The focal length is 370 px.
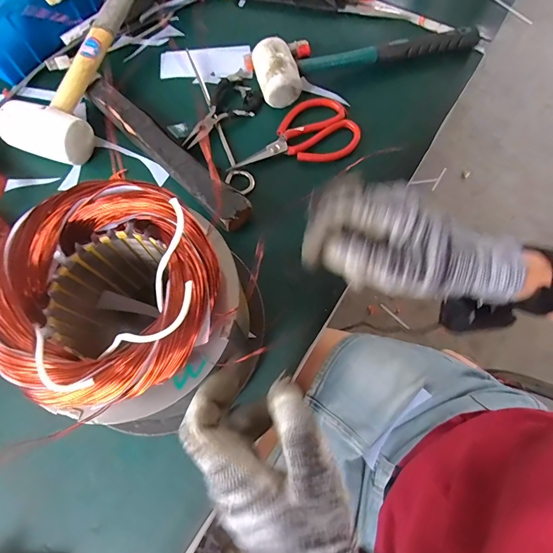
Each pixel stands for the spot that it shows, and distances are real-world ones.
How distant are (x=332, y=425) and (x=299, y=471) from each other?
1.005 feet

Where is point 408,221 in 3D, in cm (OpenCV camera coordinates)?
(8.6, -3.6, 23.8)

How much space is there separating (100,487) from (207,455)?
212 millimetres

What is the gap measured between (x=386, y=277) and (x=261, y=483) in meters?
0.143

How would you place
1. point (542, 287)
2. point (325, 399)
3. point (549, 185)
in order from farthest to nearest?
point (549, 185)
point (325, 399)
point (542, 287)

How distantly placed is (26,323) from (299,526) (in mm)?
183

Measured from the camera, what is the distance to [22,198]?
42.2cm

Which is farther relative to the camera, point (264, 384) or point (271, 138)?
point (271, 138)

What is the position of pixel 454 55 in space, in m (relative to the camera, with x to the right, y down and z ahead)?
(0.228, -0.283, 0.469)

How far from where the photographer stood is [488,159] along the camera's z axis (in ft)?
3.925

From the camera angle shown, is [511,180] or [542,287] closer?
[542,287]

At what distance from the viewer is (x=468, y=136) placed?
4.116 ft

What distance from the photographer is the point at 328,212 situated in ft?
0.799

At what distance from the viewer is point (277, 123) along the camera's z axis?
0.451 metres

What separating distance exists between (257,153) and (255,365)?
242 mm

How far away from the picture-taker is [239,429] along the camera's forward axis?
235 mm

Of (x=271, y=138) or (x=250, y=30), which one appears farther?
(x=250, y=30)

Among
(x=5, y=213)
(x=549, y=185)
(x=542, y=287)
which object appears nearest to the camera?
(x=542, y=287)

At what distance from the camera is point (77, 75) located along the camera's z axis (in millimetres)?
432

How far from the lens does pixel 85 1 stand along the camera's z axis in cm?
49.9

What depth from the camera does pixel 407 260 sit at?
23.8 centimetres

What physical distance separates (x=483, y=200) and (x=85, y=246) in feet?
4.231

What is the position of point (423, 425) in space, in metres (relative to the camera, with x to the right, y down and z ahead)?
(0.184, 0.186, 0.458)
